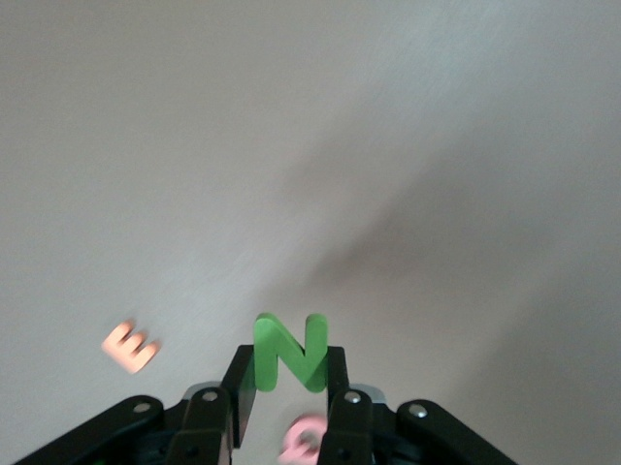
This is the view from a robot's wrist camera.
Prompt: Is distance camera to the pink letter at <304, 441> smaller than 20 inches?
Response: Yes.

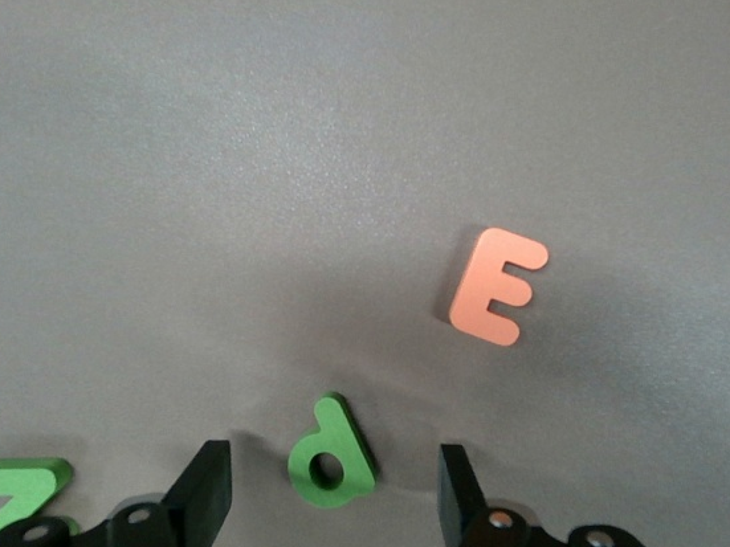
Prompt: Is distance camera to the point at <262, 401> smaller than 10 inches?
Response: Yes.

